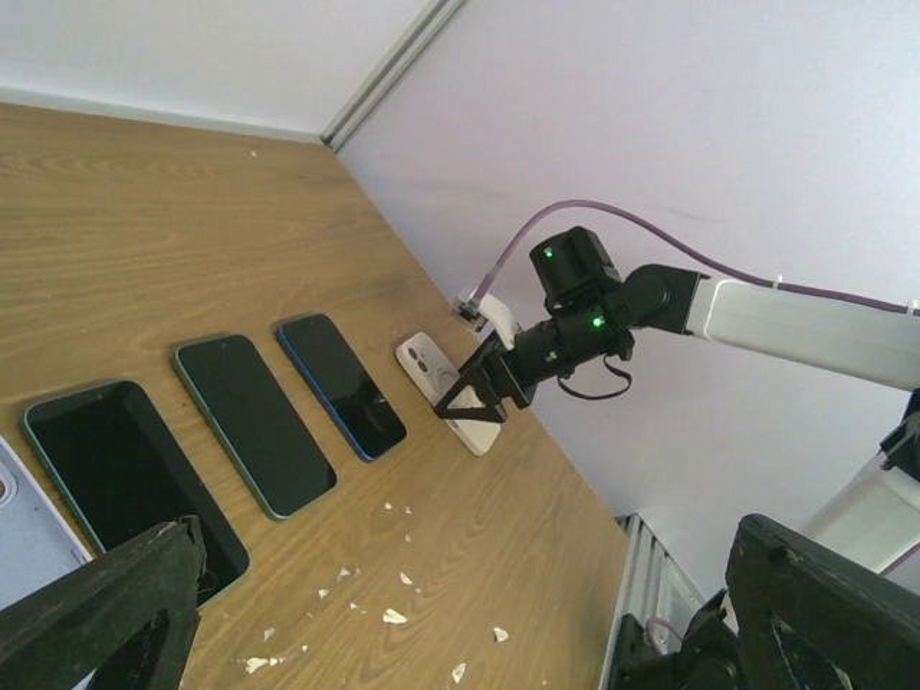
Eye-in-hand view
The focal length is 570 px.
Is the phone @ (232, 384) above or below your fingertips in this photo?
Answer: above
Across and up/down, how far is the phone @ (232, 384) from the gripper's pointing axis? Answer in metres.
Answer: left by 0.170, down by 0.132
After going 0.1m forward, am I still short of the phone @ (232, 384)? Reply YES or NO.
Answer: YES
